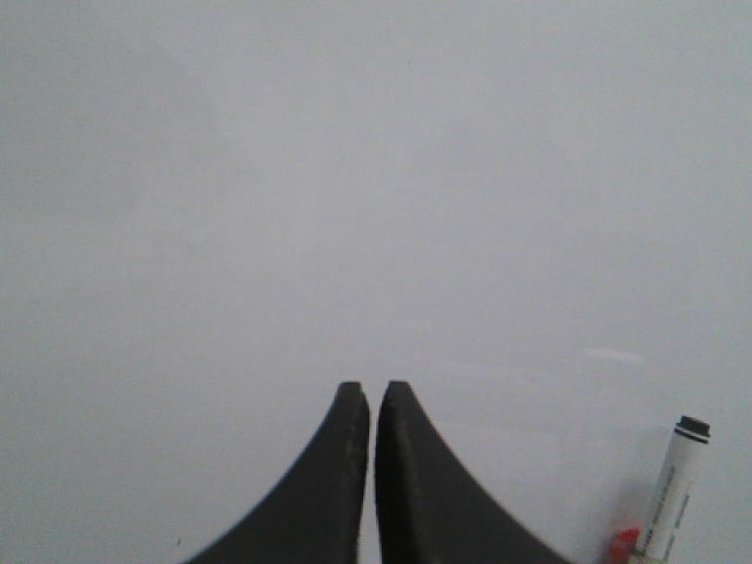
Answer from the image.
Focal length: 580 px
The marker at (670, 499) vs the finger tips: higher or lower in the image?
In the image, the marker at (670, 499) appears lower than the finger tips.
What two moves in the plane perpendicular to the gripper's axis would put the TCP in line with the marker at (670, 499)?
Aiming the tool tip at the marker at (670, 499) without moving forward requires 14.0 cm right and 13.1 cm down.
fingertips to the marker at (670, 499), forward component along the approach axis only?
The forward distance from the fingertips along the approach axis to the marker at (670, 499) is 11.9 cm.
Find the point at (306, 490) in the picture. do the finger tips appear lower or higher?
The finger tips are higher in the picture.
